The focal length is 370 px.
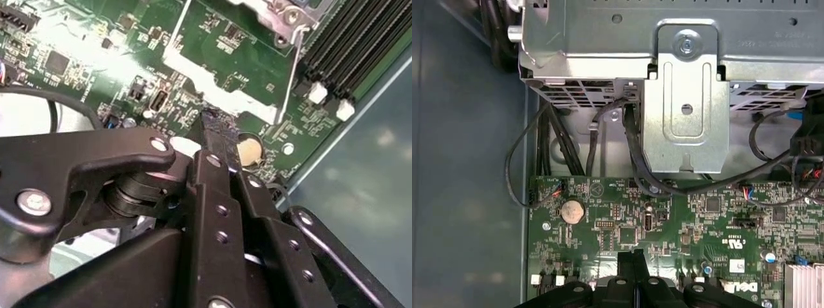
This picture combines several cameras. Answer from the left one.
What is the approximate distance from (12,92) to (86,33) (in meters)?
0.053

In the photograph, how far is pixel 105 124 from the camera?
8.68 inches

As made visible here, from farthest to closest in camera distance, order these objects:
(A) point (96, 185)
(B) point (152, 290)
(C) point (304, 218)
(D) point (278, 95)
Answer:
(D) point (278, 95)
(C) point (304, 218)
(A) point (96, 185)
(B) point (152, 290)

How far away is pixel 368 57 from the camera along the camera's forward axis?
21.1cm

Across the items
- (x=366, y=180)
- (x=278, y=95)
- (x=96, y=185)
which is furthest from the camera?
(x=278, y=95)

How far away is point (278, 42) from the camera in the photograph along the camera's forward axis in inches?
8.05

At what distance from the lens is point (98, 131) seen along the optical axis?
104mm

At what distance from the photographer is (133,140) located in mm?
110

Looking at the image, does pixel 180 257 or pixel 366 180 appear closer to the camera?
pixel 180 257

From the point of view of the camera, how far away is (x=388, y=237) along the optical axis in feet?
0.557

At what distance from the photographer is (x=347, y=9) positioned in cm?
19.7

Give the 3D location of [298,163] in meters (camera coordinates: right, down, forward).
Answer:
(0.060, 0.006, 0.247)

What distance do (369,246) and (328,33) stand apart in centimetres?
11.2

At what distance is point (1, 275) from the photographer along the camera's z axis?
0.063 m

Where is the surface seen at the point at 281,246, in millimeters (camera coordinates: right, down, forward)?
(18, 23, 92)

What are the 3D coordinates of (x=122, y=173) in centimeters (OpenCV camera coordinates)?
(-2.4, 0.6, 10.6)

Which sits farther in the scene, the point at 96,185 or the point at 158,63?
the point at 158,63

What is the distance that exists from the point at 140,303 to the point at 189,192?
0.045m

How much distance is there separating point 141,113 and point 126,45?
0.133ft

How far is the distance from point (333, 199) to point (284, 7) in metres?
0.107

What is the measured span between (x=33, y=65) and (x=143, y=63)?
0.062 metres

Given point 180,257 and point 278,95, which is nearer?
point 180,257

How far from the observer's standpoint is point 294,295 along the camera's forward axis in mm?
77
